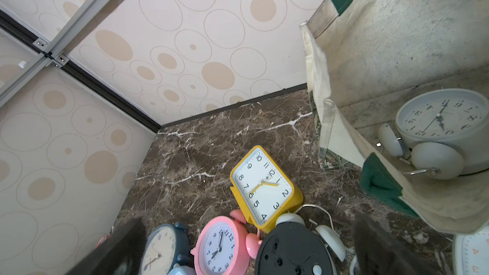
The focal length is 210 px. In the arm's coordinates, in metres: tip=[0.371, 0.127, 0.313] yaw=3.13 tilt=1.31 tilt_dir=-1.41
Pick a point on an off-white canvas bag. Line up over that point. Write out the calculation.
Off-white canvas bag: at (421, 27)
Where the gripper would land: below the image
Gap right in the image ≈ 0.209 m
Gap up in the image ≈ 0.302 m
Image right, in the arm's axes = (cos(yaw), sin(yaw)) = (cos(3.13), sin(3.13)) = (-1.000, 0.012)
Image up, in the arm's axes = (-sin(yaw), cos(yaw)) = (-0.012, -1.000)
Move = gap right × image right + gap up × image up = 0.209 × (-1.000, 0.012) + 0.302 × (-0.012, -1.000) = (-0.213, -0.299) m
Goal = tip + move = (0.371, 0.127) + (-0.213, -0.299) = (0.158, -0.172) m
Length of the move = √((-0.213)² + (-0.299)²) = 0.367 m
Lined up already (within 0.02 m)? 0.367 ≥ 0.02, so no
